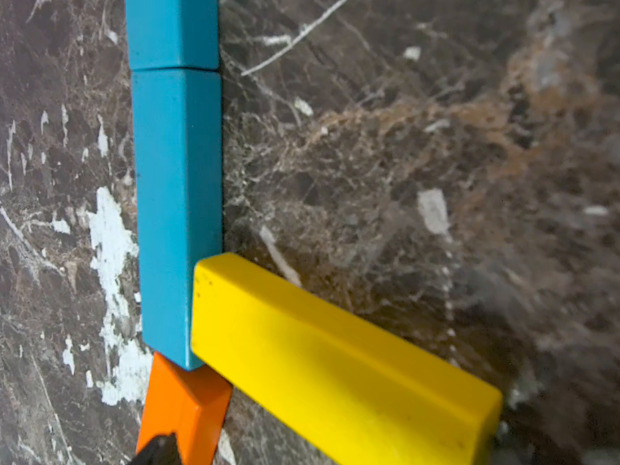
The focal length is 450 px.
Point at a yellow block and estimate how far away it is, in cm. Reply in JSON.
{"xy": [400, 416], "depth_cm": 9.6}
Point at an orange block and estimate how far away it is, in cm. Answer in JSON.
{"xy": [186, 402], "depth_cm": 15.0}
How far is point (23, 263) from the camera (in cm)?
27.3
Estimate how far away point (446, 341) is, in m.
0.10
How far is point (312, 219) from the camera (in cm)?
12.5
